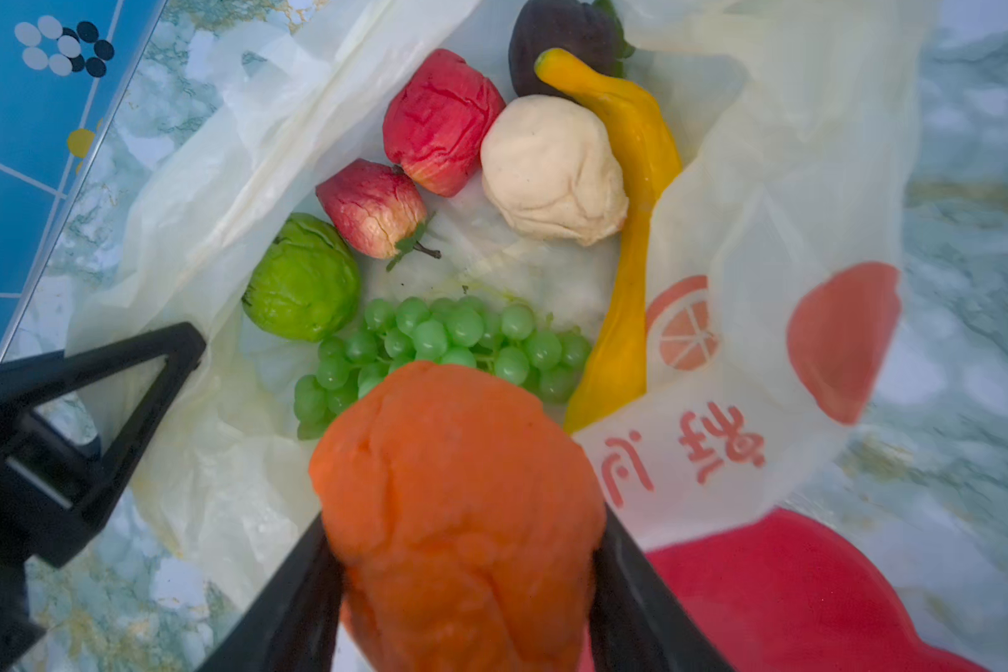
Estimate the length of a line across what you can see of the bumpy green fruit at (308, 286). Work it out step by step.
Real size ≈ 6.5 cm
Opposite edges: (277, 336), (340, 237)
Size in the image = √((340 − 277)² + (336 − 237)²) = 117 px
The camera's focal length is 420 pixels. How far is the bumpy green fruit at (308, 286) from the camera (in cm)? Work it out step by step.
Depth = focal length × real size ÷ size in the image = 420 × 6.5 ÷ 117 = 23.3 cm
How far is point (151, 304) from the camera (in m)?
0.17
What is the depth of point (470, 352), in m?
0.22
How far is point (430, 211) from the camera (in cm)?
27.8
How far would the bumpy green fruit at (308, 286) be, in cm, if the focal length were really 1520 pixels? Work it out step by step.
Depth = focal length × real size ÷ size in the image = 1520 × 6.5 ÷ 117 = 84.4 cm
